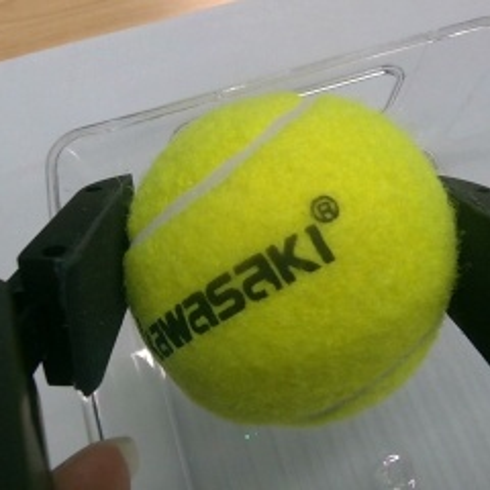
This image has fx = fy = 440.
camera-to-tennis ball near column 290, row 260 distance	77 millimeters
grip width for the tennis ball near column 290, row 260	67 millimeters
